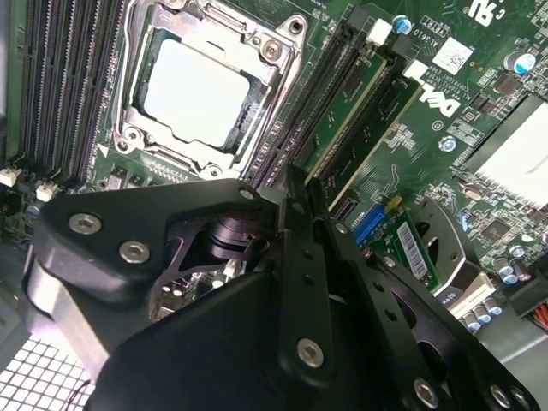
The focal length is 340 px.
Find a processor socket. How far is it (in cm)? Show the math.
Pixel: (214, 73)
Edge pixels: (130, 76), (282, 101)
Apparent size = √((282 - 130)² + (101 - 76)²) = 154 px
Physical size ≈ 7.2 cm
Distance = focal length · physical size / apparent size = 340 · 7.2 / 154 = 15.9 cm
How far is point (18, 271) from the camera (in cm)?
22.3
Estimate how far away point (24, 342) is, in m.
0.198
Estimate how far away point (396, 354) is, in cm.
7.2
